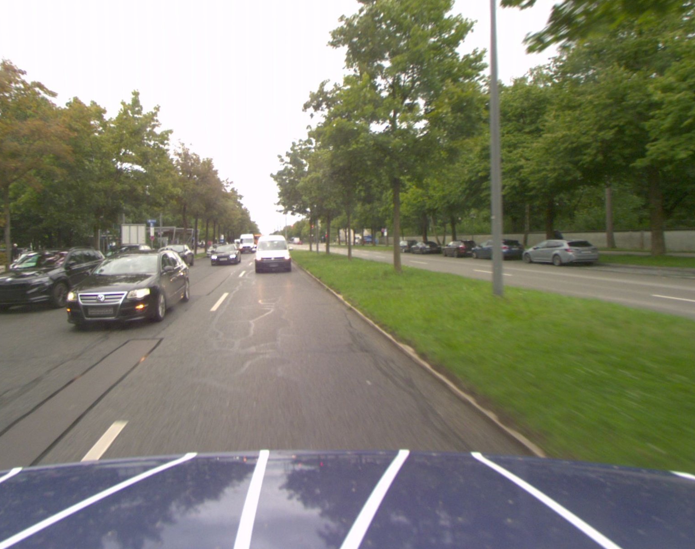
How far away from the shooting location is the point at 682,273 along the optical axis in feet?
69.2

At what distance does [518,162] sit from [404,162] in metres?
18.8

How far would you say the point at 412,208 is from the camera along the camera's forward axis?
4413 centimetres

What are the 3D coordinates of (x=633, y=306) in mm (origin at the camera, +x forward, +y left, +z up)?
(11380, -6471, -690)

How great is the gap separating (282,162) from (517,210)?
35.2 m

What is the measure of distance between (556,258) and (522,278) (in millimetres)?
8461

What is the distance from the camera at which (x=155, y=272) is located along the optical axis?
9158mm

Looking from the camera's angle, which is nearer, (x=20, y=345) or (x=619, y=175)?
(x=20, y=345)

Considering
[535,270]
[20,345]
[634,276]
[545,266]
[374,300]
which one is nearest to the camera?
[20,345]

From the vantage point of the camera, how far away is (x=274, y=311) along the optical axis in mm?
9617

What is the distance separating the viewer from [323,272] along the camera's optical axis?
17920 millimetres

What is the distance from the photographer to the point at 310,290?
13.7 metres

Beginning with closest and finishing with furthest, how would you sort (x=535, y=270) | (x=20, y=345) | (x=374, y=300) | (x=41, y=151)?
(x=20, y=345) → (x=374, y=300) → (x=41, y=151) → (x=535, y=270)

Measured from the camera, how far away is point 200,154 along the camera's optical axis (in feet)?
137

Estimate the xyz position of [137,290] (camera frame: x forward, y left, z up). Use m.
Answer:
(7.29, 4.04, -0.33)

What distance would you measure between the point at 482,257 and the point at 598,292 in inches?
761

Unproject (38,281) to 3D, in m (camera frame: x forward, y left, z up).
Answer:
(9.04, 7.75, -0.23)

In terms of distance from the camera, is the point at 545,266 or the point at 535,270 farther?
the point at 545,266

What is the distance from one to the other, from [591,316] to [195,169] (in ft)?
120

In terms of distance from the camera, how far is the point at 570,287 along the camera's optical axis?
50.3ft

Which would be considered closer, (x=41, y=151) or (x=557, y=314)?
(x=557, y=314)

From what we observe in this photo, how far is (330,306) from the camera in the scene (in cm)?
1053

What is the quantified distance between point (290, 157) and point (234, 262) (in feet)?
27.7
